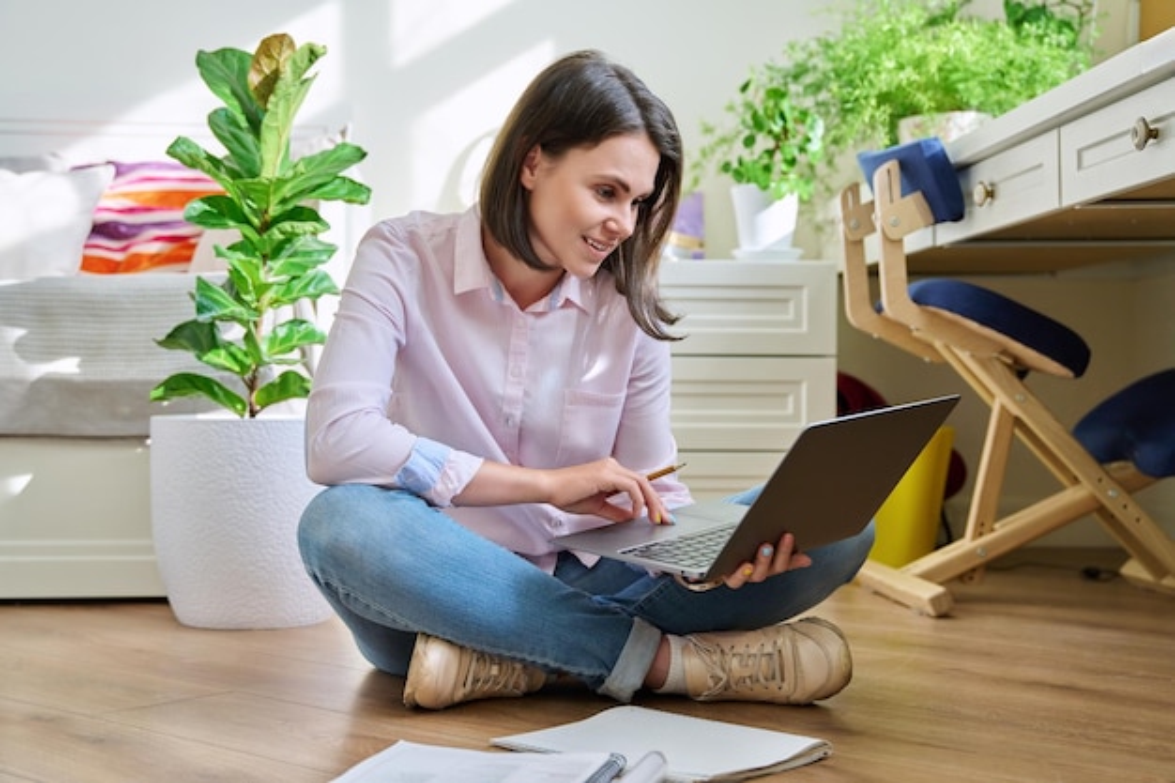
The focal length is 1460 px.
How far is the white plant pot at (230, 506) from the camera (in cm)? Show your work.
Endpoints: (227, 411), (227, 630)
Actual size ≈ 33.5 cm
Apparent size = 630 - 411 = 219 px
Depth = focal length · actual size / apparent size = 1460 · 33.5 / 219 = 223.3 cm
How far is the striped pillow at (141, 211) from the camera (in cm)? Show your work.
Endpoints: (81, 270), (218, 186)
Actual size ≈ 33.4 cm
Apparent size = √((218 - 81)² + (270 - 186)²) = 161 px
Depth = focal length · actual size / apparent size = 1460 · 33.4 / 161 = 302.9 cm
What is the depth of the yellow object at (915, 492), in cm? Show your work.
Endpoints: (938, 429), (919, 558)
Actual size ≈ 26.0 cm
Apparent size = √((938 - 919)² + (558 - 429)²) = 130 px
Depth = focal length · actual size / apparent size = 1460 · 26.0 / 130 = 292.0 cm
